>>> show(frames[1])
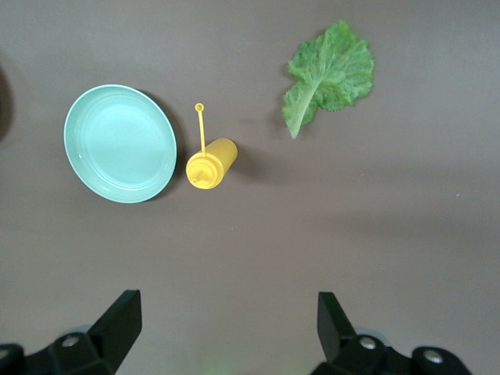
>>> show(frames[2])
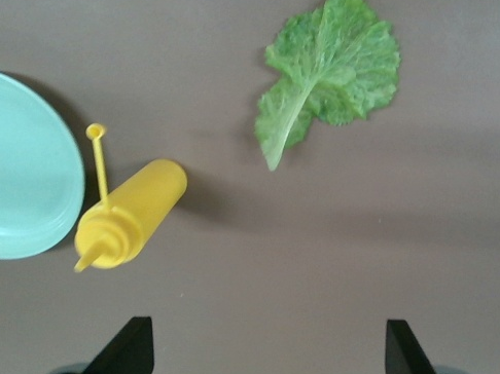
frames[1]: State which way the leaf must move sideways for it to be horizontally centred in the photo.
left
